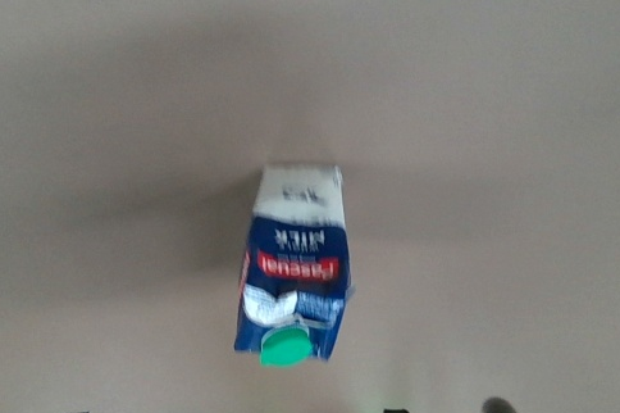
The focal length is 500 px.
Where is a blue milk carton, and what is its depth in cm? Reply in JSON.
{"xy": [296, 258], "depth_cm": 34.2}
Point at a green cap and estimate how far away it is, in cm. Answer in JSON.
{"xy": [287, 345], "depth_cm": 31.9}
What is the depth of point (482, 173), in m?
0.468
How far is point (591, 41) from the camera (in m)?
0.406
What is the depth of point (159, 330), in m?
0.580
